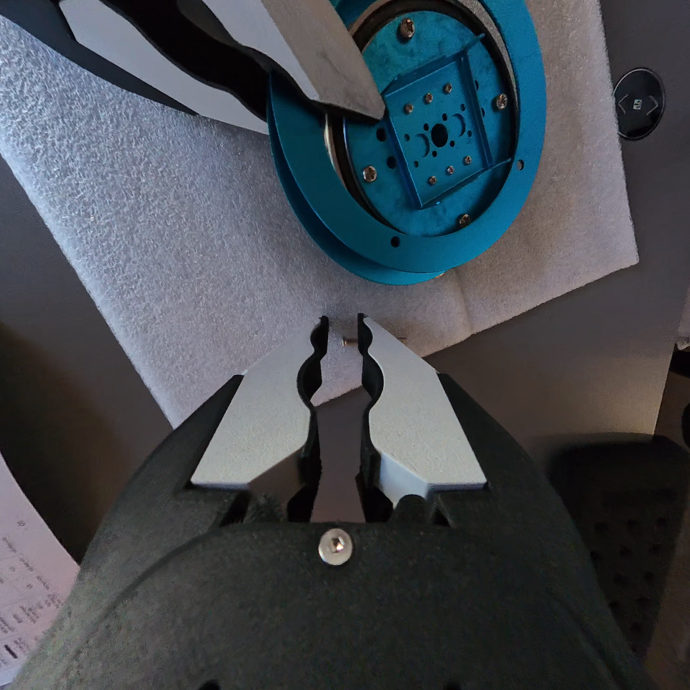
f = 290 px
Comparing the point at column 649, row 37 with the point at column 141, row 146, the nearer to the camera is the point at column 141, row 146.
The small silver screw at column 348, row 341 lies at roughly 6.4 inches from the camera.
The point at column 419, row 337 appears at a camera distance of 6.6 inches.
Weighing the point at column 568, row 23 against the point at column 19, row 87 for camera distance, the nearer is the point at column 19, row 87.
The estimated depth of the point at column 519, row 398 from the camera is 7.4 inches.
